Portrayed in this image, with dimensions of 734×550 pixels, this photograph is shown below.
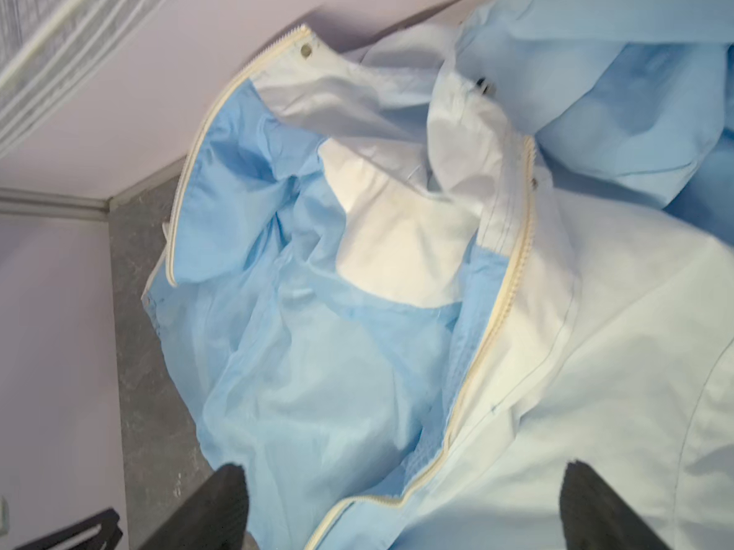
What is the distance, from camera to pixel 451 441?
303 millimetres

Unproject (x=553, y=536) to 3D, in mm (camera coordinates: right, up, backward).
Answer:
(134, -174, -296)

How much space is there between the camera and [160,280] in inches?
25.53

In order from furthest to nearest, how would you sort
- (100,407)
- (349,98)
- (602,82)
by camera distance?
(100,407) → (349,98) → (602,82)

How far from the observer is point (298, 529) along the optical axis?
1.577ft

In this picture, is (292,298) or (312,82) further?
(292,298)

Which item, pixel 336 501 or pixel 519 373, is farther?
pixel 336 501

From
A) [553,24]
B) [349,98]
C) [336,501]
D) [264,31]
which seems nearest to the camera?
[553,24]

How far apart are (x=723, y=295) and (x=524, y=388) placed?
131 millimetres

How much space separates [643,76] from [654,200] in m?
0.081

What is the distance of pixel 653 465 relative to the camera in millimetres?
257

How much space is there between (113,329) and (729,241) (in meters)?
0.885

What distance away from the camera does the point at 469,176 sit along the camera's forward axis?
0.774 feet

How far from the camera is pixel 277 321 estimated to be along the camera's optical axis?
478 millimetres

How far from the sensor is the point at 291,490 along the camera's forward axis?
49.2 centimetres

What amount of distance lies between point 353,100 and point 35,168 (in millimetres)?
534

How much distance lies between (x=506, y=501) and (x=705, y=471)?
139mm

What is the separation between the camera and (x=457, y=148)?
239 mm

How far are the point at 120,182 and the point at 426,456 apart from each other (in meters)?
0.646

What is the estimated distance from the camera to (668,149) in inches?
9.77

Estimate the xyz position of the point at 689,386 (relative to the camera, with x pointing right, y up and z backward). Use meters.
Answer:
(0.200, -0.064, -0.246)

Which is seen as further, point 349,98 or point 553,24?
point 349,98

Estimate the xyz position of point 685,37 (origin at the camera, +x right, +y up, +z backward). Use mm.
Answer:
(173, 121, -205)
